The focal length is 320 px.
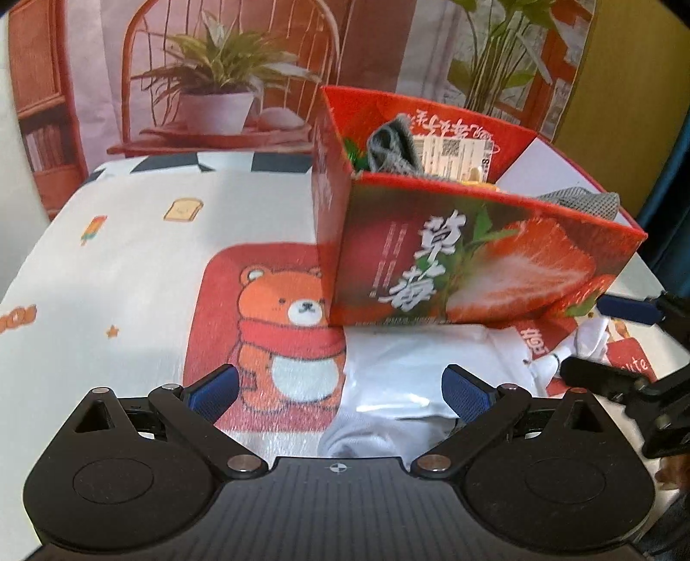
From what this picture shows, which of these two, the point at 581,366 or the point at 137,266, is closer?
the point at 581,366

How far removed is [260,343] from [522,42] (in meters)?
0.685

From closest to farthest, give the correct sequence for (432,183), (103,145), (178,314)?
(432,183), (178,314), (103,145)

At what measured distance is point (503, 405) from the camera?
8.1 centimetres

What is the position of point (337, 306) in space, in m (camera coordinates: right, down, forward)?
(-0.001, 0.010, 0.230)

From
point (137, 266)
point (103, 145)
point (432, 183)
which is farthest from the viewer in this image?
point (103, 145)

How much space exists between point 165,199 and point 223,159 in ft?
0.421

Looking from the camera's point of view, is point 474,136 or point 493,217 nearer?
point 493,217

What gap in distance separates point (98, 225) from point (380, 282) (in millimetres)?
327

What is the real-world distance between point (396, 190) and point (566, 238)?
0.148 metres

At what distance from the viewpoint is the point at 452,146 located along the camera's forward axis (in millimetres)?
365

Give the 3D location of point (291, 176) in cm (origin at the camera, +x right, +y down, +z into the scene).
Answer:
(-6.2, -15.1, 40.2)

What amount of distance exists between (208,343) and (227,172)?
26.4cm

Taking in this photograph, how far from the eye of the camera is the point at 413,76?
48.7 centimetres

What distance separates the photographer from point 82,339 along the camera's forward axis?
0.201 m

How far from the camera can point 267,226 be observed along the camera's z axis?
32.3 cm

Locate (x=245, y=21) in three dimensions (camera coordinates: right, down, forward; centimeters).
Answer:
(-15.6, -45.0, 37.9)

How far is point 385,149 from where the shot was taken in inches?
7.72

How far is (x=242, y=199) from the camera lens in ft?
1.153

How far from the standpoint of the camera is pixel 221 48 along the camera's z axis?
41.0 centimetres

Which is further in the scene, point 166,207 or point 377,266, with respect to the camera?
point 166,207

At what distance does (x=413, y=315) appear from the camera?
0.248 metres

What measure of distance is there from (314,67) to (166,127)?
304mm
